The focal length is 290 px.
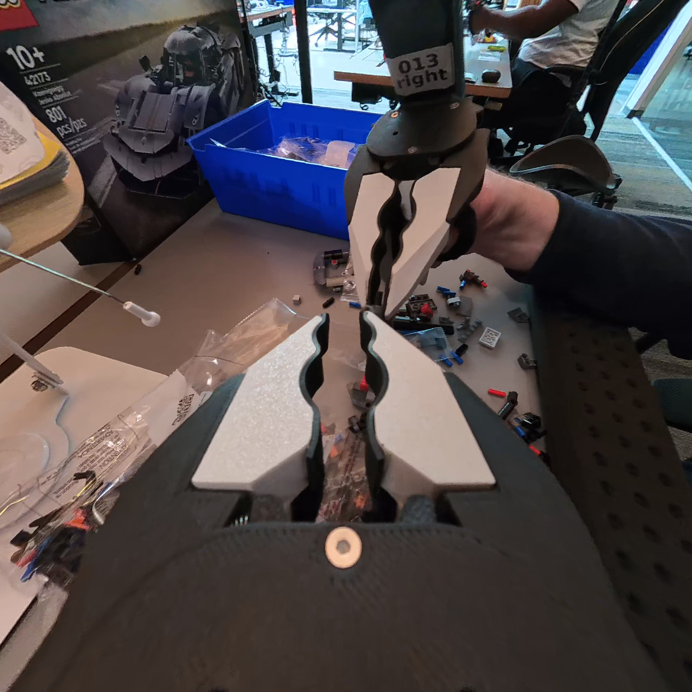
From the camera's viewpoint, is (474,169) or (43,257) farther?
(43,257)

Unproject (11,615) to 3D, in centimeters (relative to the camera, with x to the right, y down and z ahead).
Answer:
(-20.7, 16.6, 17.9)

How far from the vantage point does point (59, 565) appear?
18.4 centimetres

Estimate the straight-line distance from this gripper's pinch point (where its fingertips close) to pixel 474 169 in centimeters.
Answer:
12.1

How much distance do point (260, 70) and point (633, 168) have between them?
135.27 inches

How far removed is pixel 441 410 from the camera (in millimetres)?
80

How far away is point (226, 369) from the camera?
0.255 metres

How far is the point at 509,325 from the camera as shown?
33.3cm

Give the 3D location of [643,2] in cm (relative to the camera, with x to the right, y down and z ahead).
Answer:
(127.4, -147.0, 124.2)

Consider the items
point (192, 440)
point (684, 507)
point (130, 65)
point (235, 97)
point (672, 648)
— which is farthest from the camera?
point (235, 97)

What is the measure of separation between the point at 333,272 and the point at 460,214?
0.218 meters

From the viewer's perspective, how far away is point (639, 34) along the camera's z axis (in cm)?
128.8

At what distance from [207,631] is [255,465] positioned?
0.094 ft

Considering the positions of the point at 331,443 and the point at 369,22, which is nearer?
the point at 331,443

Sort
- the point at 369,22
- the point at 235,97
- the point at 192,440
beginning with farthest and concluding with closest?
1. the point at 369,22
2. the point at 235,97
3. the point at 192,440

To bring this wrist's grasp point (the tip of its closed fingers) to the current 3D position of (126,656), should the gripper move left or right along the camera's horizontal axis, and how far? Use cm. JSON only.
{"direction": "left", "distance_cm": 2.9}

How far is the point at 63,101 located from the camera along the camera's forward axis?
0.927ft

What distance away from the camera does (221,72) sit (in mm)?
452

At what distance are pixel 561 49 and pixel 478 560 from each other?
2104mm

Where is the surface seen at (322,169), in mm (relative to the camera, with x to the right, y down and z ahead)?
(-28, -212, 348)

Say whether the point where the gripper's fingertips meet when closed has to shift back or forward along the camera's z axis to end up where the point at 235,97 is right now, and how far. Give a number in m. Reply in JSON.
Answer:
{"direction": "forward", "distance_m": 0.341}

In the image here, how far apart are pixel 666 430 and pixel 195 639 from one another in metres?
0.350

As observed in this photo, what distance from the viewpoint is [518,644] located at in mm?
40

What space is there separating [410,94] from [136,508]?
267 millimetres

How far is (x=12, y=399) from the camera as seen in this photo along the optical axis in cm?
26.6

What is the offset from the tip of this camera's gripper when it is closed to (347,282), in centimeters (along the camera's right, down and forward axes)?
(0.2, -6.2, 20.1)

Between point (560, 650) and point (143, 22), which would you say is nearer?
point (560, 650)
